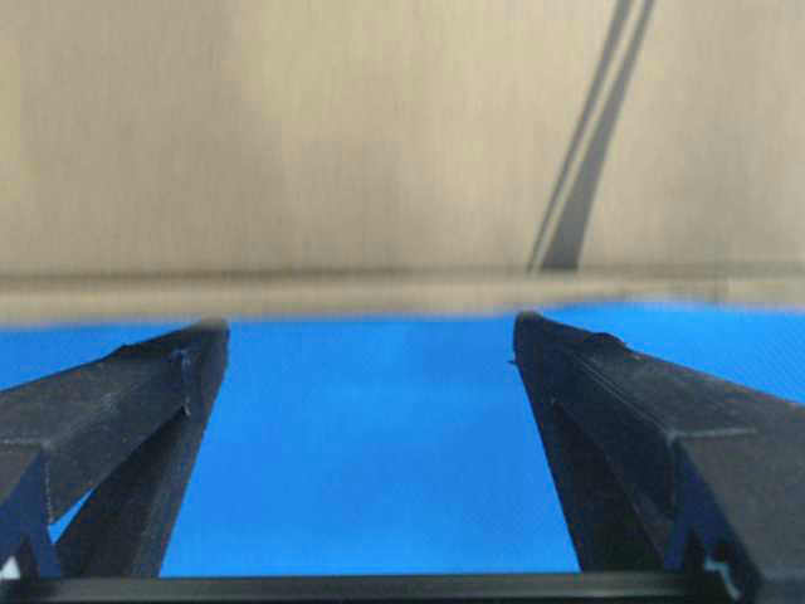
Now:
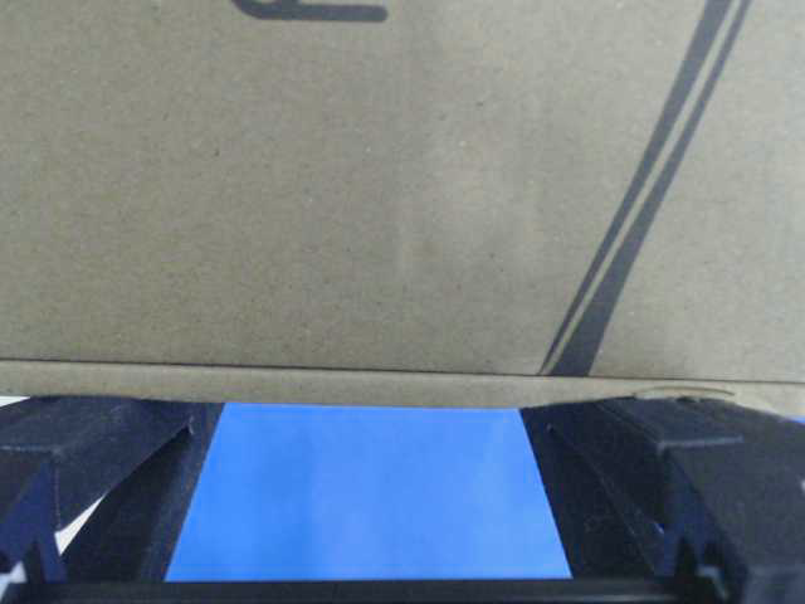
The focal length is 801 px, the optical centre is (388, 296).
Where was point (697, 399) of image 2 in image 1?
moved
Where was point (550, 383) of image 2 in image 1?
moved
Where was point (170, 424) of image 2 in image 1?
on the gripper
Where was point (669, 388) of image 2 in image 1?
moved
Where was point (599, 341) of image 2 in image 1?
moved
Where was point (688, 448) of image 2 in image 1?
on the gripper
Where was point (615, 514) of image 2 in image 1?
on the gripper
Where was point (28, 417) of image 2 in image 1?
on the gripper
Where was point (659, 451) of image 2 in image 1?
on the gripper
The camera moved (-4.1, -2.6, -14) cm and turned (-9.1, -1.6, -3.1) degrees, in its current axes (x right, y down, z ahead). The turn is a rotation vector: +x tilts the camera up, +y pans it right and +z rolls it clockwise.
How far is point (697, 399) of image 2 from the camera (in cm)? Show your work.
Same point in image 1: it moved, so can't triangulate
Depth ~ 10.6 cm
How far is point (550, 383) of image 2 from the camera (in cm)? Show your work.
Same point in image 1: it moved, so can't triangulate
Depth ~ 10.7 cm
